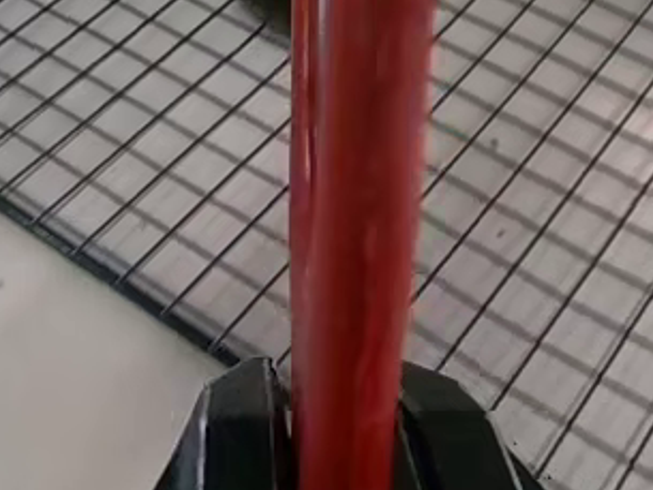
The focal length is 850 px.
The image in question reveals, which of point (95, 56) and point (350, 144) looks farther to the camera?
point (95, 56)

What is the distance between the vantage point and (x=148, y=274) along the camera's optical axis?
193 mm

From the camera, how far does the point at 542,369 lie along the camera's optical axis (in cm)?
19.1

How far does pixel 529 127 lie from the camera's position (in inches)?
8.98

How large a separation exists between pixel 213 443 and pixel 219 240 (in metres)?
0.133

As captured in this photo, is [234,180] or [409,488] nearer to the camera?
[409,488]

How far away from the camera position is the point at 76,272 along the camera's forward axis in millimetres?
193

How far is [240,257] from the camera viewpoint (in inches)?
7.81

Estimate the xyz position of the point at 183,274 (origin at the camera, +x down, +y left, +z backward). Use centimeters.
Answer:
(0.7, 3.3, -19.4)

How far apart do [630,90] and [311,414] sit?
202mm

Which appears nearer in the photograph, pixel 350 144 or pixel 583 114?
pixel 350 144

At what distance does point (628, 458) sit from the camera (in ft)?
0.593

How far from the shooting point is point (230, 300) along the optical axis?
19.2cm

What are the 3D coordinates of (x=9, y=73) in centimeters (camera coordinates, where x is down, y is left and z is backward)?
(-4.6, 8.5, -22.4)

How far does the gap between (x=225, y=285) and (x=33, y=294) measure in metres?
0.044

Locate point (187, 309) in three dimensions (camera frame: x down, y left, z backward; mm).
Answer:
(15, 31, -189)

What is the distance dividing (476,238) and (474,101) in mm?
43

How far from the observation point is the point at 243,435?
0.071m

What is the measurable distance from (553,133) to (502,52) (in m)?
0.030

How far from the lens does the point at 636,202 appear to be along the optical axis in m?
0.218

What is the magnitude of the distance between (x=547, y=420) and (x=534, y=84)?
96 millimetres
